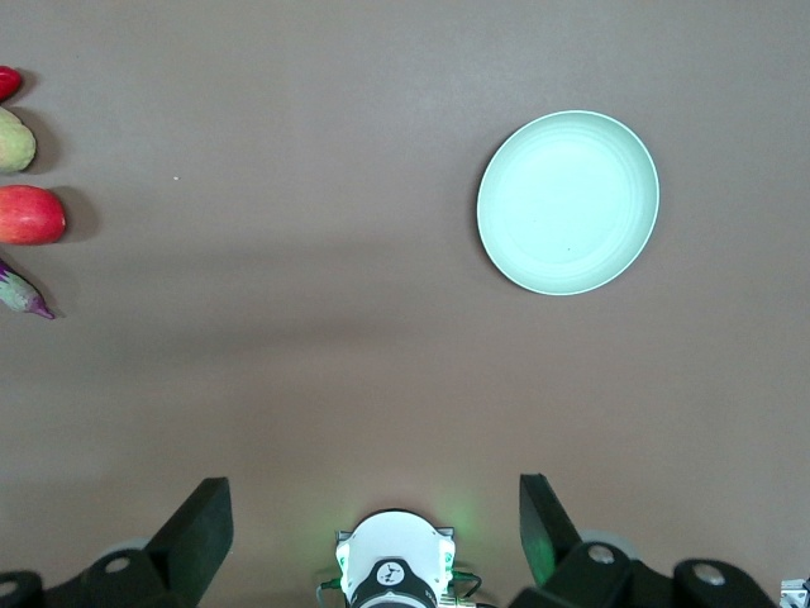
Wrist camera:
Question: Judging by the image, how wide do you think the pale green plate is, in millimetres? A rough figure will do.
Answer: 228 mm

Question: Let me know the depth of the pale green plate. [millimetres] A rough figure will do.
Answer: 615 mm

